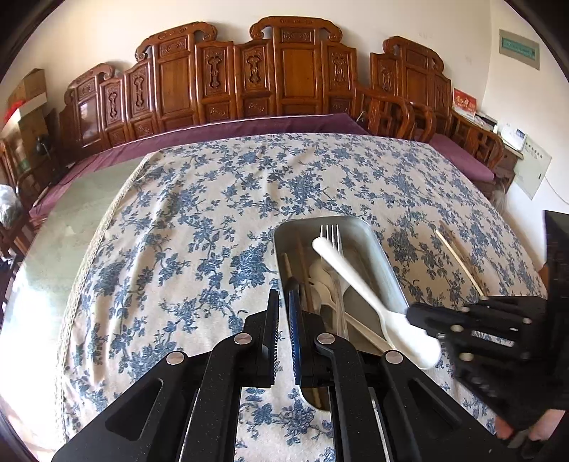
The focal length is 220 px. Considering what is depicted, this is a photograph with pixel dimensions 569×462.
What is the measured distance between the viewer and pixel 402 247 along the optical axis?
0.305m

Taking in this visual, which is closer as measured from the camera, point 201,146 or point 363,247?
point 363,247

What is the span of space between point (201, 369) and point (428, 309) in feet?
0.530

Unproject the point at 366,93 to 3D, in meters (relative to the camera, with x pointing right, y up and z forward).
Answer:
(0.427, 0.768, 0.886)

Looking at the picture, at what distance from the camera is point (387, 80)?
0.980 meters

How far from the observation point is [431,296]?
24.8 centimetres

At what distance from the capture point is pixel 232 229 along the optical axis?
33.1cm

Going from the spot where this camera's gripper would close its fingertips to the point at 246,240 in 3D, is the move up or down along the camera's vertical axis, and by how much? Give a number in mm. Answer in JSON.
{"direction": "up", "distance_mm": 37}

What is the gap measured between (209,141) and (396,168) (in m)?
0.524

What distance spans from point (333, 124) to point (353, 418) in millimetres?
1159

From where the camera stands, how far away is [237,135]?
34.74 inches

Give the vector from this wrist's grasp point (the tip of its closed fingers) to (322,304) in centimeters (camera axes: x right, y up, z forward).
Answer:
(4.1, -3.2, 9.6)

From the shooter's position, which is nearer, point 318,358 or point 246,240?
point 318,358

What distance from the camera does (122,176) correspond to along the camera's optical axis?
472 millimetres

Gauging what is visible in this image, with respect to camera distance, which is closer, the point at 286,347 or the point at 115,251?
the point at 286,347

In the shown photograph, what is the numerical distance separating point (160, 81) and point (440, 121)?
6.150ft

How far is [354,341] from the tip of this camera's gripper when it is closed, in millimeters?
136

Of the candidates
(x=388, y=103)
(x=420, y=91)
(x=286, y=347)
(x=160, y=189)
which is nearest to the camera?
(x=286, y=347)

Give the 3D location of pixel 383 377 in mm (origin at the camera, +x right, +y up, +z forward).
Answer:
(36, -49, 61)

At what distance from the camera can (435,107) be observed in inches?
41.47

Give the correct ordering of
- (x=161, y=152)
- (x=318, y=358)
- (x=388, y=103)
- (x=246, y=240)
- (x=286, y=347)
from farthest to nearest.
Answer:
(x=388, y=103)
(x=161, y=152)
(x=246, y=240)
(x=286, y=347)
(x=318, y=358)

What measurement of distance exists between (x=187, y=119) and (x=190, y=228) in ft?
3.494

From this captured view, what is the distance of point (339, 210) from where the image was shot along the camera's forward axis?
360 mm

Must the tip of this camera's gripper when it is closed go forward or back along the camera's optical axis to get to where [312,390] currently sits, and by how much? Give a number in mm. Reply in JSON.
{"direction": "forward", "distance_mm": 47}

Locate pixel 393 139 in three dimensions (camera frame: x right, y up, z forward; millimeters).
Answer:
(375, 353, 624)

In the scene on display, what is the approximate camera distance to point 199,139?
88.4cm

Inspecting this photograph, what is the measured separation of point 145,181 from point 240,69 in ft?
3.101
